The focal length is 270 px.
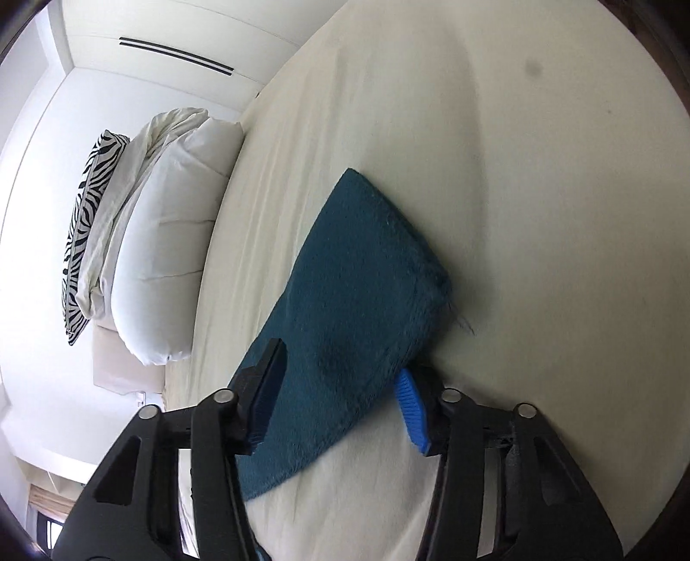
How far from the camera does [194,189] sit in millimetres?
472

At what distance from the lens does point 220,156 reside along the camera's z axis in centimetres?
50.1

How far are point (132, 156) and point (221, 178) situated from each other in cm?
24.7

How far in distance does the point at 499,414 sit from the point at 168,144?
67.1 cm

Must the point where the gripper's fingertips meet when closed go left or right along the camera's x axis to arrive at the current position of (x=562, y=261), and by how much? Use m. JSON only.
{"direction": "right", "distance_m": 0.074}

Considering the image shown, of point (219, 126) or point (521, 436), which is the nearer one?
point (521, 436)

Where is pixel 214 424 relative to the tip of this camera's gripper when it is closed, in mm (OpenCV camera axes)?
(-34, 5, -71)

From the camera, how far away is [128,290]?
0.42m

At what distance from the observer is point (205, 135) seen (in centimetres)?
47.2

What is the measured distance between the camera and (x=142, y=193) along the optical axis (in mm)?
432

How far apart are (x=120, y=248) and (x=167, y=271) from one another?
15.0cm

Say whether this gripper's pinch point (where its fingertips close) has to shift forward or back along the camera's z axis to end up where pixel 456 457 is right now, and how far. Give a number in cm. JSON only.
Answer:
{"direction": "back", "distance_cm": 8.3}

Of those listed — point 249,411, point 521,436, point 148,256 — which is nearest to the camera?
point 521,436

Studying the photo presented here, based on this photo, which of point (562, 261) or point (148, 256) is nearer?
point (562, 261)

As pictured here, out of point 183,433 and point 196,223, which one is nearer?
point 183,433

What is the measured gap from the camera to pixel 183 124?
0.47m

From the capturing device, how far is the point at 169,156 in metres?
0.44

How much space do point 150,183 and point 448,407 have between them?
1.984ft

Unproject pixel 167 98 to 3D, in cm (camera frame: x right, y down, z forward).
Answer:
(-133.5, -138.7, 143.7)

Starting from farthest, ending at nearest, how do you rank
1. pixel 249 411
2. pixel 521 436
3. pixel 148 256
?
pixel 148 256 > pixel 249 411 > pixel 521 436

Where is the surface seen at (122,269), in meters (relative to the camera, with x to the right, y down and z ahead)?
(-0.453, -0.007, 0.426)

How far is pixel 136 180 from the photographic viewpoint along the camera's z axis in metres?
0.45

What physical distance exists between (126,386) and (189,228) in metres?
1.82

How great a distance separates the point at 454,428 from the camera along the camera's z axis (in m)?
0.06

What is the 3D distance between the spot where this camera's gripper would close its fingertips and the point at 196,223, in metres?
0.48

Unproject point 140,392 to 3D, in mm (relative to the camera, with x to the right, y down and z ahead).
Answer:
(-1552, 954, 1510)

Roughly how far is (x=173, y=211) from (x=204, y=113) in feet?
0.91
